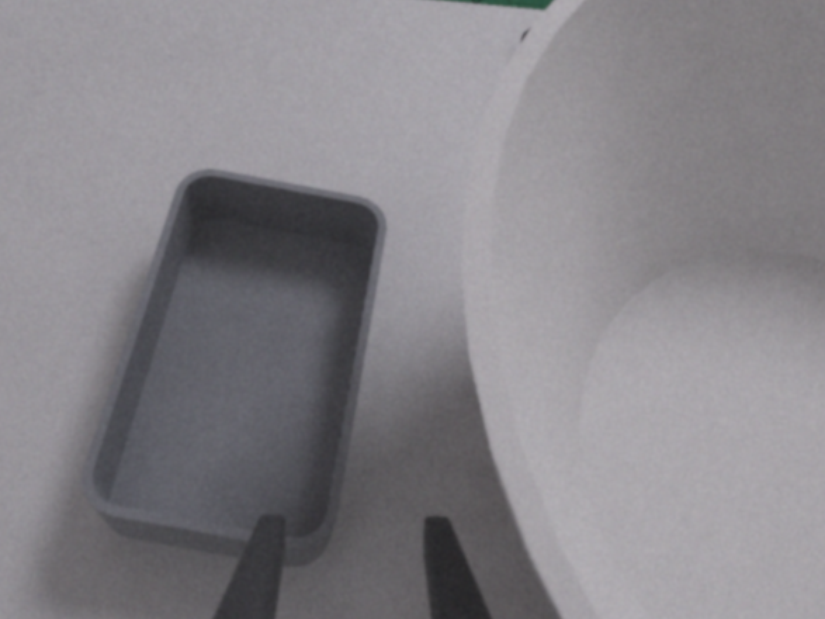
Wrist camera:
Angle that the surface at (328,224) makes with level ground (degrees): 90°
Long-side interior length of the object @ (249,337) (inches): 4 in
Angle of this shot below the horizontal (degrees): 61°
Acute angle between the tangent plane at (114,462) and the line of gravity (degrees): 2°
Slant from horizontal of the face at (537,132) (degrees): 67°
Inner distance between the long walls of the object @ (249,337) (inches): 2 in
